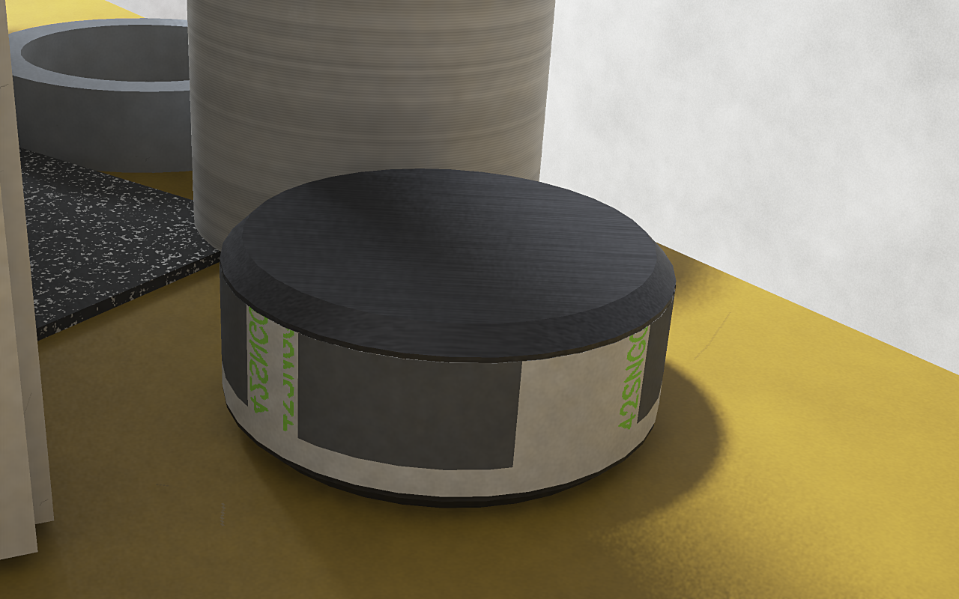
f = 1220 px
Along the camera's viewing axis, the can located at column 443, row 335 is 7.6 in out.
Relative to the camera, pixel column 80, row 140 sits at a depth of 13.7 in.
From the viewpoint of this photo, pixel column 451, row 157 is 10.9 in away.
